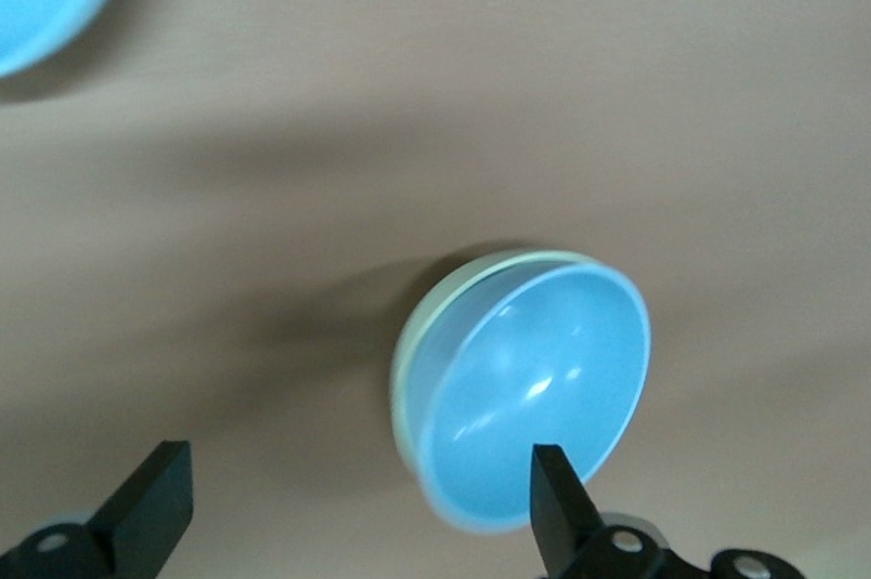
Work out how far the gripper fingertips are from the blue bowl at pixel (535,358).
My estimate: 179 millimeters.
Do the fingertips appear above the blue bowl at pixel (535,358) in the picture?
No.
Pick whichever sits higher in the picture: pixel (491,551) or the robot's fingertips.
In the picture, the robot's fingertips appear higher than pixel (491,551).
